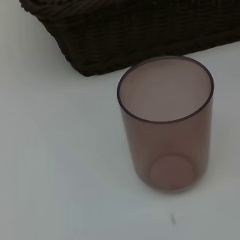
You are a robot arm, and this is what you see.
1. How much is the distance from the translucent pinkish cup at (165,125) to the counter at (2,177) (millimeters)?
178mm.
2. Which of the counter at (2,177) or the translucent pinkish cup at (165,125) is the shorter distance from the camera?
The translucent pinkish cup.
3. wondering how long the translucent pinkish cup at (165,125) is
(Unit: millimeters)
108mm.
4. Quick check: width of the translucent pinkish cup at (165,125) (millimeters)?
62mm.
